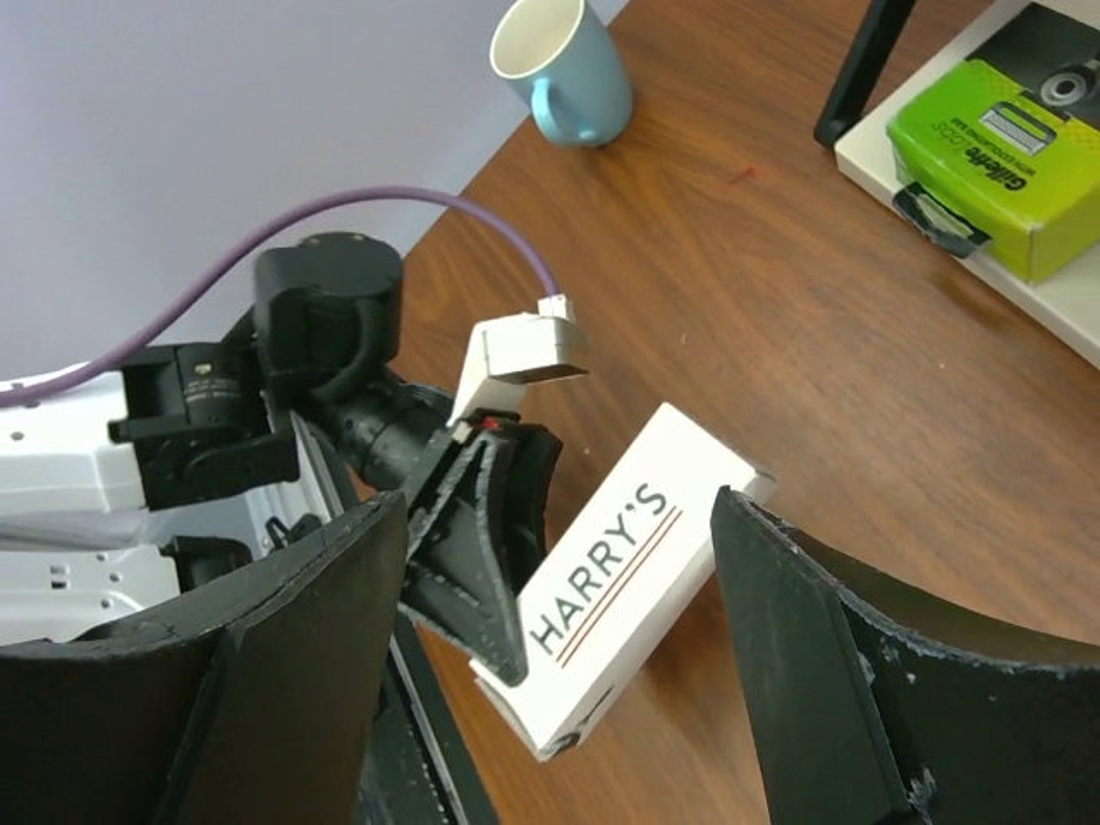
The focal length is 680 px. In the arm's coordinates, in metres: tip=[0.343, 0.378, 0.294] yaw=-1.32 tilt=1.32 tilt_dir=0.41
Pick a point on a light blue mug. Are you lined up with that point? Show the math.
Light blue mug: pixel (578, 103)
Going straight down, the gripper lands at: (829, 625)
Offset right in the picture ≈ -0.110 m
Offset up in the picture ≈ 0.375 m
Picture right, in the arm's axes = (cos(yaw), sin(yaw)) = (cos(-1.32), sin(-1.32)) = (0.248, -0.969)
Picture up, in the arm's axes = (-sin(yaw), cos(yaw)) = (0.969, 0.248)
Move = offset right × picture right + offset up × picture up = -0.110 × (0.248, -0.969) + 0.375 × (0.969, 0.248) = (0.336, 0.200) m
Target = tip + move = (0.343, 0.378) + (0.336, 0.200) = (0.679, 0.578) m
Length of the move = √(0.336² + 0.200²) = 0.391 m
Lined up (within 0.02 m)? 0.391 ≥ 0.02, so no
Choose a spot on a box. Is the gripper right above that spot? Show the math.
Box: pixel (628, 566)
Going straight down, the gripper lands at: (829, 625)
Offset right in the picture ≈ -0.060 m
Offset up in the picture ≈ 0.017 m
Picture right, in the arm's axes = (cos(yaw), sin(yaw)) = (cos(-1.32), sin(-1.32)) = (0.248, -0.969)
Picture up, in the arm's axes = (-sin(yaw), cos(yaw)) = (0.969, 0.248)
Move = offset right × picture right + offset up × picture up = -0.060 × (0.248, -0.969) + 0.017 × (0.969, 0.248) = (0.002, 0.062) m
Target = tip + move = (0.343, 0.378) + (0.002, 0.062) = (0.345, 0.440) m
Length of the move = √(0.002² + 0.062²) = 0.062 m
Lined up (within 0.02 m)? 0.062 ≥ 0.02, so no
